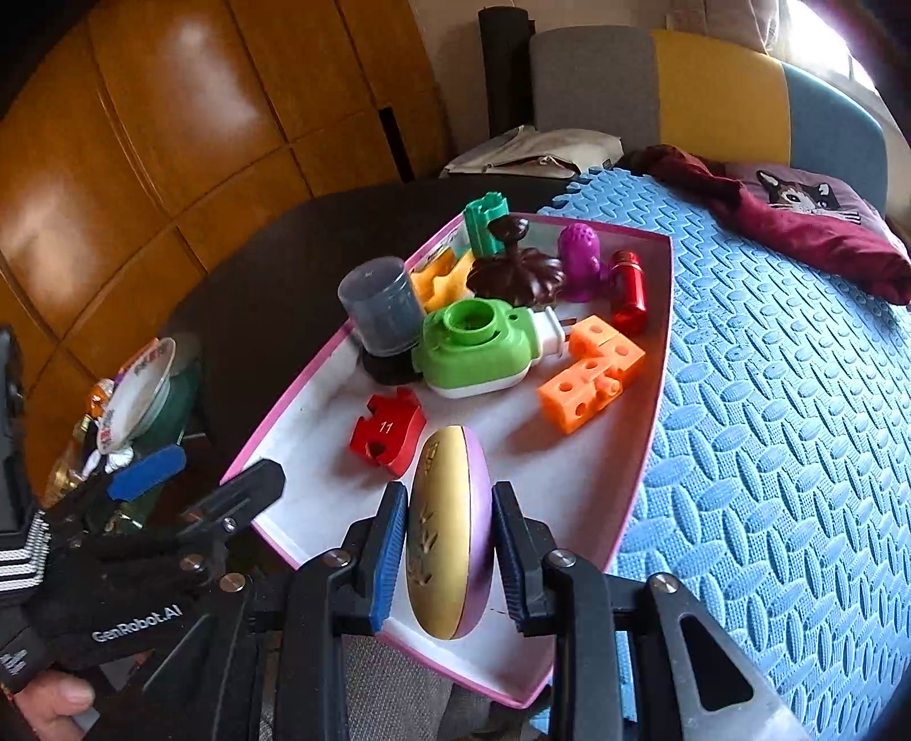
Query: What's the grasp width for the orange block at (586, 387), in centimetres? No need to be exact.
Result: About 3 centimetres.
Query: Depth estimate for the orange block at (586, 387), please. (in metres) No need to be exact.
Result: The camera is 0.16 metres from the orange block at (586, 387).
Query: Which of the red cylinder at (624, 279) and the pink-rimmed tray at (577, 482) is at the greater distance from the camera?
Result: Farther: the red cylinder
